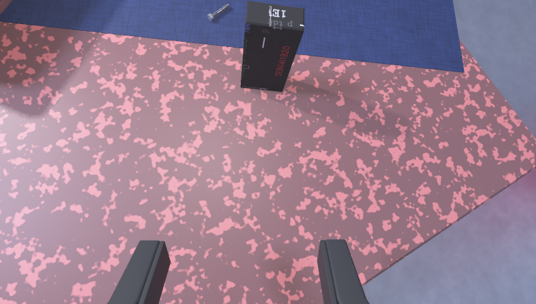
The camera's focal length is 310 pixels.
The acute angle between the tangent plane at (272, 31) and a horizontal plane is 90°.
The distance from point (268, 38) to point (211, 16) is 3.7 inches.
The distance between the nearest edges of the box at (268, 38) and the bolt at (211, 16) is 2.0 inches.
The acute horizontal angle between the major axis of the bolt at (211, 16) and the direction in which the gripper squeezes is 44°.
